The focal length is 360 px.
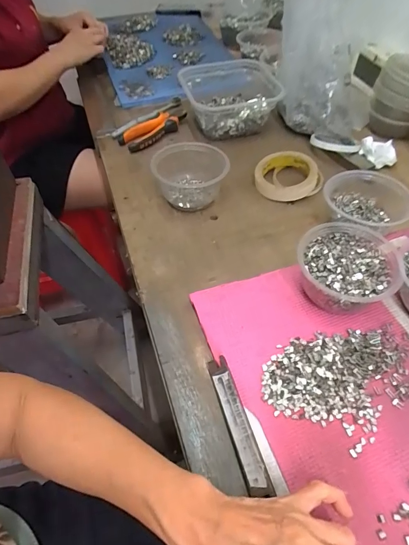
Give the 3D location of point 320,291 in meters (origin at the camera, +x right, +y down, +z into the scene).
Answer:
(0.129, 0.021, 0.403)

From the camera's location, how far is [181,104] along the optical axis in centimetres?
73.8

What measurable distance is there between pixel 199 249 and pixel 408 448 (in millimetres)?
332

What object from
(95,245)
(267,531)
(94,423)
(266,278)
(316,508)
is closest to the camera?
(267,531)

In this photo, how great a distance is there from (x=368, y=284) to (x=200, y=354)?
0.671ft

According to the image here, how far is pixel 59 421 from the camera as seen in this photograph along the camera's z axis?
0.323 m

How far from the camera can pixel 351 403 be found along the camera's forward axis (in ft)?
1.202

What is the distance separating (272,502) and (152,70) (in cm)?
84.4

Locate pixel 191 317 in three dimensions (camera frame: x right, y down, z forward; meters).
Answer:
(-0.016, 0.055, 0.443)

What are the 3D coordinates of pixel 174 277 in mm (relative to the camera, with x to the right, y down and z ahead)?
(-40, 6, 488)

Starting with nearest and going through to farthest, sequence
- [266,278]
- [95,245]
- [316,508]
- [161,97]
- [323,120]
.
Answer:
[316,508], [266,278], [323,120], [161,97], [95,245]

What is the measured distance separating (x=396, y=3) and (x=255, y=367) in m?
0.753

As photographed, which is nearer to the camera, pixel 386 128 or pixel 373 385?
pixel 373 385

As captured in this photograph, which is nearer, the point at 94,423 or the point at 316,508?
the point at 316,508

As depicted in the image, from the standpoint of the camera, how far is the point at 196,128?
2.390ft

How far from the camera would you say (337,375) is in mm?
382

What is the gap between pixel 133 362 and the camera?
3.288ft

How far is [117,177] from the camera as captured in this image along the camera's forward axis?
0.613 meters

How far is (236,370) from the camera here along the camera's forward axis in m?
0.395

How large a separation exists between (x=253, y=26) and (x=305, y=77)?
0.366m

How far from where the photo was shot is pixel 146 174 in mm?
612

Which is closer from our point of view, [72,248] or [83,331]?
[72,248]

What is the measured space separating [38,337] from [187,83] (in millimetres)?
576
